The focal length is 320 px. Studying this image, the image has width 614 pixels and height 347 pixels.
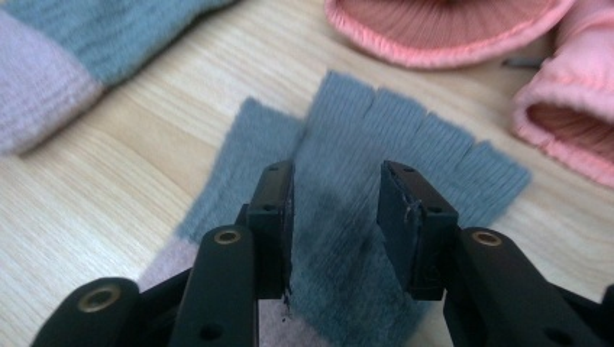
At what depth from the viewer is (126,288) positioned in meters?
0.056

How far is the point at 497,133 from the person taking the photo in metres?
0.143

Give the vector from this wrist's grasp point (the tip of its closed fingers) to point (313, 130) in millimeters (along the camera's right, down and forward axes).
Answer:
(-6, -26, 31)

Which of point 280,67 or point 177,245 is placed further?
point 280,67

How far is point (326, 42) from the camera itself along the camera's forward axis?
16.7 cm

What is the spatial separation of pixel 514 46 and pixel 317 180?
4.01 inches

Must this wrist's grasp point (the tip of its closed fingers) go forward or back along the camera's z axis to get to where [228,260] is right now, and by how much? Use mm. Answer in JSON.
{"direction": "back", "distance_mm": 51}

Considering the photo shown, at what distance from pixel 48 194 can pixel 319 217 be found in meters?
0.120

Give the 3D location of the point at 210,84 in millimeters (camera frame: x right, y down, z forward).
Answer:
(-48, -45, 158)

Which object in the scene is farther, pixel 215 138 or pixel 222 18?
pixel 222 18

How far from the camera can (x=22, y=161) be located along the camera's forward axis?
14.4 cm

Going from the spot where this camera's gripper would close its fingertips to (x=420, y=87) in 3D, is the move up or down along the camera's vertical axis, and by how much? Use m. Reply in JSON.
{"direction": "up", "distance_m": 0.049}

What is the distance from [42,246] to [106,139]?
0.170ft

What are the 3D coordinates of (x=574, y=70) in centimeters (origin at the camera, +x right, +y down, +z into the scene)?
(9.3, -3.6, 10.9)

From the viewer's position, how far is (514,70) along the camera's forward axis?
0.510 feet

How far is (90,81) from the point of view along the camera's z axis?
14.5cm

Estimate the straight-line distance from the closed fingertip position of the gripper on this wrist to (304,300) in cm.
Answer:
4.2

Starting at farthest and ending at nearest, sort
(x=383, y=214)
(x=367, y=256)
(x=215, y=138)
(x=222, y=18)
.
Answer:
(x=222, y=18)
(x=215, y=138)
(x=367, y=256)
(x=383, y=214)

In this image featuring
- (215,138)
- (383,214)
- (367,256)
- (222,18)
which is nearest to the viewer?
(383,214)

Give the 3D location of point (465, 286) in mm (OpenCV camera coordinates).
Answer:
(32, 23, 62)

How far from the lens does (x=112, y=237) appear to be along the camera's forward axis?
0.130 m

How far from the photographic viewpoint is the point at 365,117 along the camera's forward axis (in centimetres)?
14.3

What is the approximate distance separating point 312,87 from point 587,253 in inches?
5.33

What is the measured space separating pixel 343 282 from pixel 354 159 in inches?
2.01

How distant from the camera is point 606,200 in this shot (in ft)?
0.430

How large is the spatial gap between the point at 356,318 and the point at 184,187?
89mm
